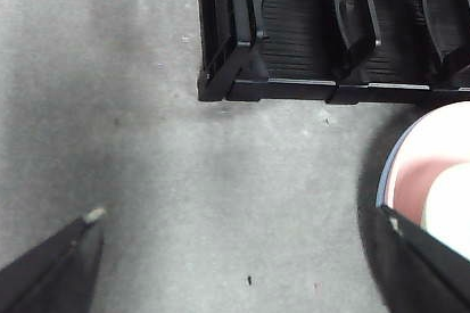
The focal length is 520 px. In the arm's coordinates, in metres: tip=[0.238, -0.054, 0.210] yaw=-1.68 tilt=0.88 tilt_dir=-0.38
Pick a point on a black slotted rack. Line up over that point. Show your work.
Black slotted rack: at (401, 32)
Going straight down, the gripper lands at: (139, 309)
Gap right in the image ~ 0.183 m
Gap up in the image ~ 0.202 m
Image right, in the arm's axes = (cos(yaw), sin(yaw)) = (cos(-1.68), sin(-1.68)) = (-0.109, -0.994)
Image up, in the arm's axes = (-sin(yaw), cos(yaw)) = (0.994, -0.109)
Move = gap right * image right + gap up * image up = 0.183 * (-0.109, -0.994) + 0.202 * (0.994, -0.109) = (0.181, -0.204) m
New position = tip + move = (0.238, -0.054) + (0.181, -0.204) = (0.419, -0.258) m
Distance to move = sqrt(0.181**2 + (-0.204)**2) = 0.273 m
Lined up before the move (within 0.02 m)? 0.273 >= 0.02, so no
